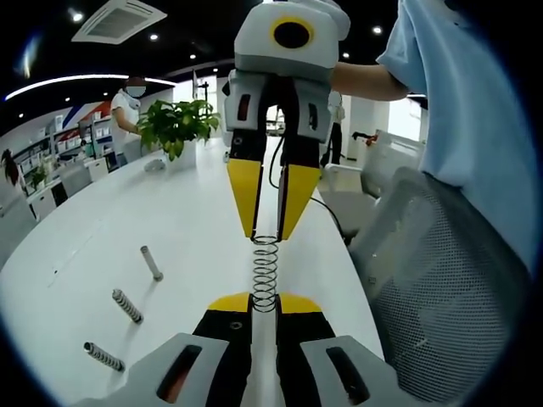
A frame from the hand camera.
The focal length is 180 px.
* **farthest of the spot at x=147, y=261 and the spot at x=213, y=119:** the spot at x=213, y=119
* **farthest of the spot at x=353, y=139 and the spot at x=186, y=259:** the spot at x=353, y=139
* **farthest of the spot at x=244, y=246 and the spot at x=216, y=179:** the spot at x=216, y=179
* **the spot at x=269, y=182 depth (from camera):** 55 cm
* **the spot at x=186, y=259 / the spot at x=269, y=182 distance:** 36 cm
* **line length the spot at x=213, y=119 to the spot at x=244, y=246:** 67 cm
